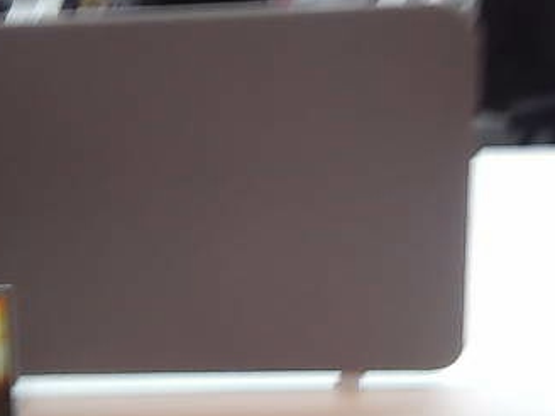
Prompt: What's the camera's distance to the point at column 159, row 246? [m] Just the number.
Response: 0.630

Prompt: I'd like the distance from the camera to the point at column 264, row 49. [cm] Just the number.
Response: 57.0

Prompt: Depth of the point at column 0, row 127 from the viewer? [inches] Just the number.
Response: 23.4

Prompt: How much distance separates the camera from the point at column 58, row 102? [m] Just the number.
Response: 0.586

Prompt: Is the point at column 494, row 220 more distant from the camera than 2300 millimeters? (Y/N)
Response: N.

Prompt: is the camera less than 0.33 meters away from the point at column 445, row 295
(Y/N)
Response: N.

